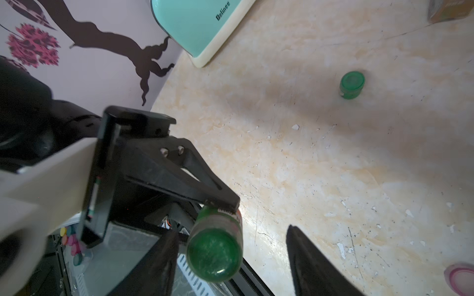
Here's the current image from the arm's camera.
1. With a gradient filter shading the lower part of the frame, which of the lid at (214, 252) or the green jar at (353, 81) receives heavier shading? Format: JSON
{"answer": "the lid"}
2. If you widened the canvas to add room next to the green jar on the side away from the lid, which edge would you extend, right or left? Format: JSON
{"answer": "right"}
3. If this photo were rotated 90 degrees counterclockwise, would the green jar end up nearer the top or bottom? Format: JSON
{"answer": "top"}
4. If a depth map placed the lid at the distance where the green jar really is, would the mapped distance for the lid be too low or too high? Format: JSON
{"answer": "too high"}
